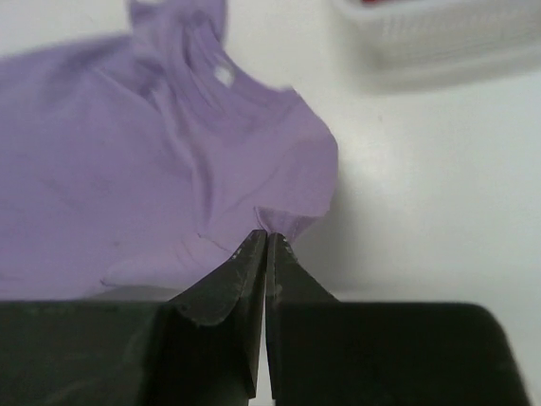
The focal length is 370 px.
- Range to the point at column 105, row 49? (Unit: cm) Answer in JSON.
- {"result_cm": 52.2}
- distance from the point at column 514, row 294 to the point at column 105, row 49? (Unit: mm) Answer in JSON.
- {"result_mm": 585}
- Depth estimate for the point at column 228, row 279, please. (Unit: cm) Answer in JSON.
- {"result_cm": 9.6}
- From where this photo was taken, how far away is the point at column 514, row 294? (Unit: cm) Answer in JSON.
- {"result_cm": 35.1}
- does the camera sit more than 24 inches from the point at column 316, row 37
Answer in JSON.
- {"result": false}
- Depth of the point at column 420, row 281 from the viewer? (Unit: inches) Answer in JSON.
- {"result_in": 14.8}
